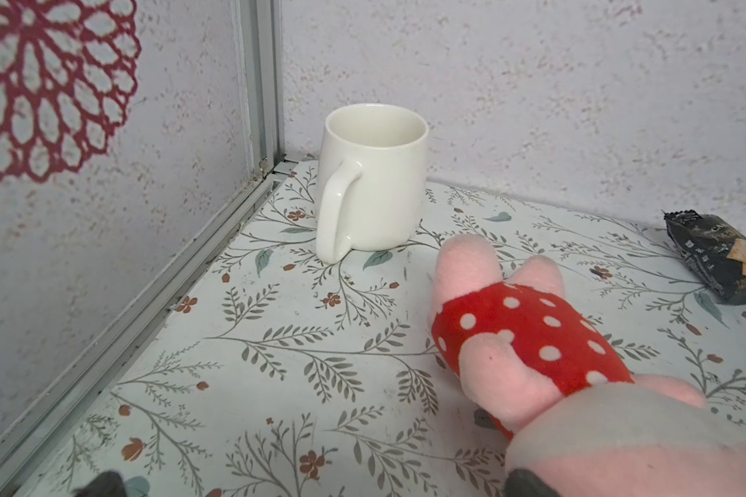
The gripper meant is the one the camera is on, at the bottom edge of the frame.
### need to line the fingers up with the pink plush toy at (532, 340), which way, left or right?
Right

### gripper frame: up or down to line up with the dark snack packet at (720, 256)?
Down

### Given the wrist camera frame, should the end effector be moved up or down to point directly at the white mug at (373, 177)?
Up

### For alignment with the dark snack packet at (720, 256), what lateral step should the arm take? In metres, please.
0.293 meters to the right

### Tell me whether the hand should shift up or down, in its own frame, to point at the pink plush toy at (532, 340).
Down

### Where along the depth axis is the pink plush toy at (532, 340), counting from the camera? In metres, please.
0.181 meters

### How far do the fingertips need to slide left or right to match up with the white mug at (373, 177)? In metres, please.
0.032 meters to the right

